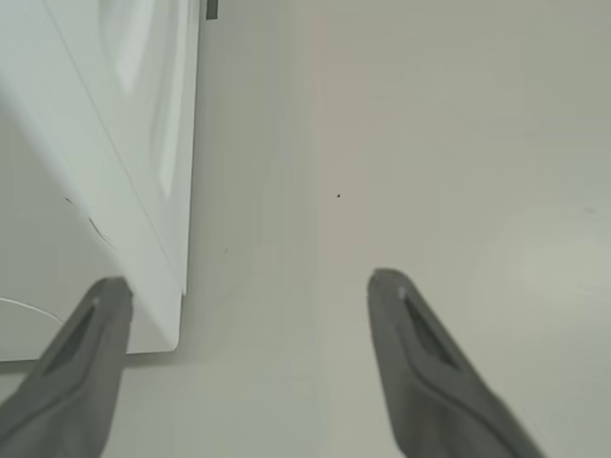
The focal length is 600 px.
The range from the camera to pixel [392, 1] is 57 cm.
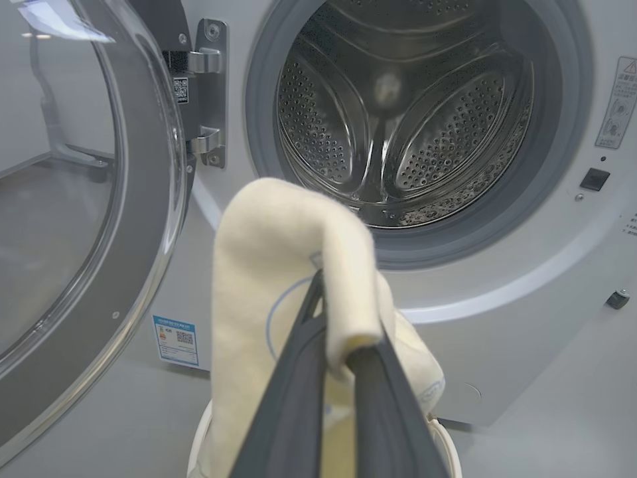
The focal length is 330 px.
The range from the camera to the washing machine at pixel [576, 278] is 35 cm.
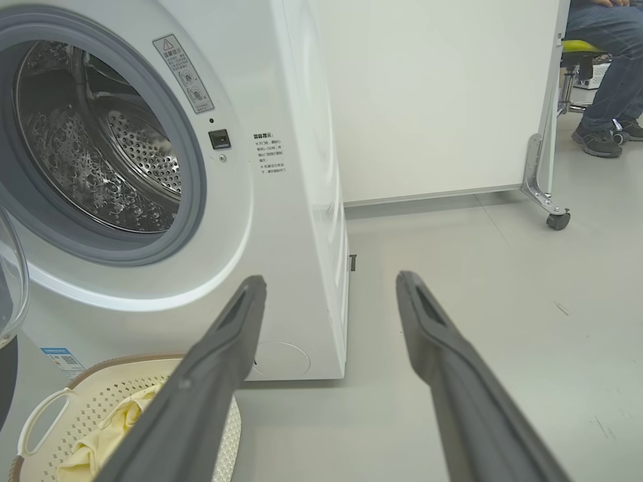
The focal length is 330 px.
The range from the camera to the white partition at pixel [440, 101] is 89 cm.
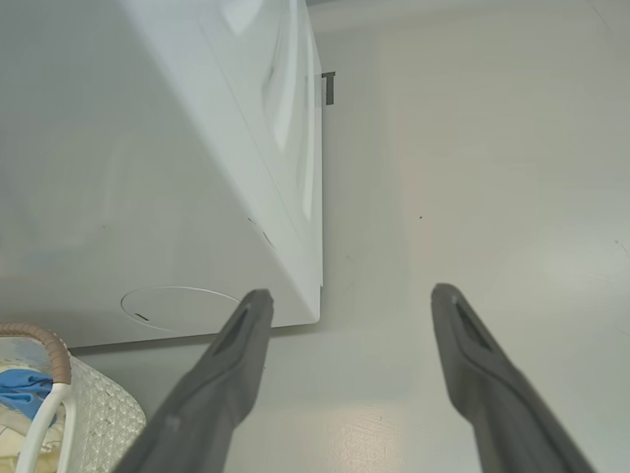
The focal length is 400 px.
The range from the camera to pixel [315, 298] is 36 cm.
